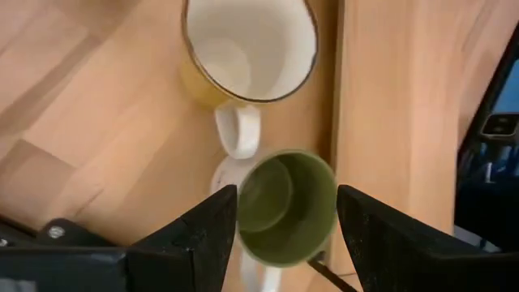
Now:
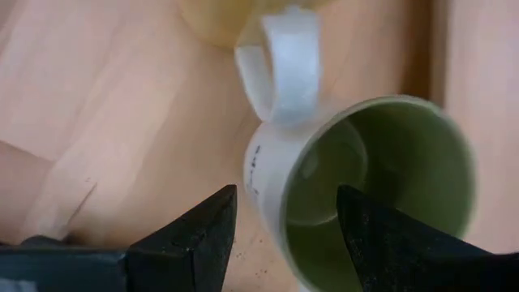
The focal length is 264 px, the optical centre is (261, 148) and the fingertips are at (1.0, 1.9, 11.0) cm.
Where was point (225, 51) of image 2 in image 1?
[206, 109]
